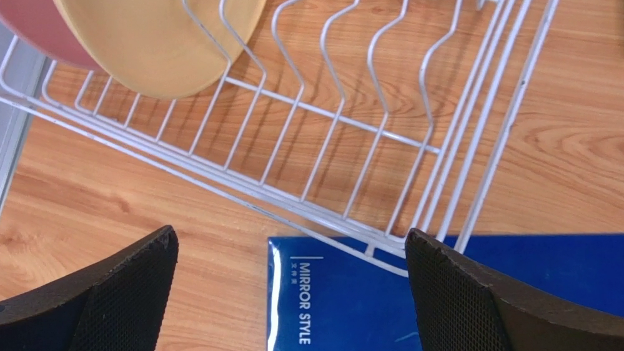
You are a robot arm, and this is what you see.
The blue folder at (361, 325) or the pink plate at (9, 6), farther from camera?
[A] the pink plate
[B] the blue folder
[B] the blue folder
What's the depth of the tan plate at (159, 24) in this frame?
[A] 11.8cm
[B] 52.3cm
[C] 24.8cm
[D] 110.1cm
[C] 24.8cm
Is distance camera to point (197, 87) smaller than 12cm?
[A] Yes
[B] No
[B] No
